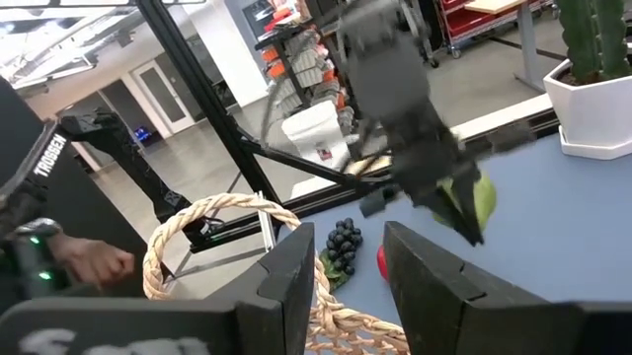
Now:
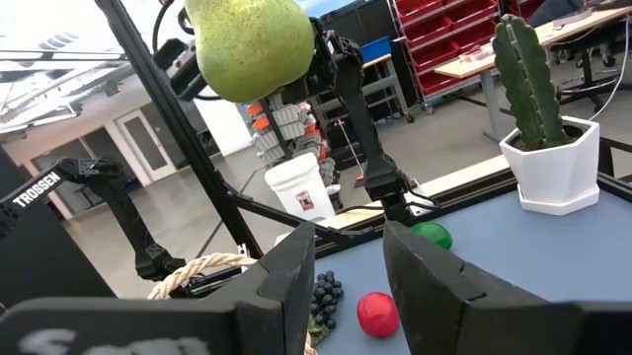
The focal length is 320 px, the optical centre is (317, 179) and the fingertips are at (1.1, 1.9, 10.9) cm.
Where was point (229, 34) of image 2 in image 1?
out of view
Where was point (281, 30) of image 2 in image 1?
out of view
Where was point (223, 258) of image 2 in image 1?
[232, 199]
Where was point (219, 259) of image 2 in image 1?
[227, 200]
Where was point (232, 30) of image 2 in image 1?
out of view
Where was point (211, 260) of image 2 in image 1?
[218, 201]
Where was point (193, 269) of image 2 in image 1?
[198, 210]
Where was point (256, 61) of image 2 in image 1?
out of view
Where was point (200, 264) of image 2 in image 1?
[207, 205]
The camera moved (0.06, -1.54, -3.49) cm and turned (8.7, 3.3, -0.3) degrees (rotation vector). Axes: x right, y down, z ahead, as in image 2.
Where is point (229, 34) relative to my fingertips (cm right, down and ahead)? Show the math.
In image 1: out of view, so can't triangulate
Depth by eye: about 18.9 cm
Right of the camera = (x - centre x) * depth / focal length = (229 - 317) * 18.9 / 320 = -5.2 cm
Down from the camera = (y - centre y) * depth / focal length = (34 - 179) * 18.9 / 320 = -8.6 cm
Offset = (right, down, depth) - fingertips = (-5.2, -8.6, 18.9) - (1.1, 1.9, 10.9) = (-6.3, -10.5, 8.0) cm
If I closed now, would that point be between the fingertips? no
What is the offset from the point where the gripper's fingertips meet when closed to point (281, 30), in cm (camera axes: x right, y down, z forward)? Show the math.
In image 1: out of view, so can't triangulate
Depth by eye: about 19.1 cm
Right of the camera = (x - centre x) * depth / focal length = (281 - 317) * 19.1 / 320 = -2.1 cm
Down from the camera = (y - centre y) * depth / focal length = (30 - 179) * 19.1 / 320 = -8.9 cm
Offset = (right, down, depth) - fingertips = (-2.1, -8.9, 19.1) - (1.1, 1.9, 10.9) = (-3.2, -10.8, 8.2) cm
If I closed now, would that point be between the fingertips? no
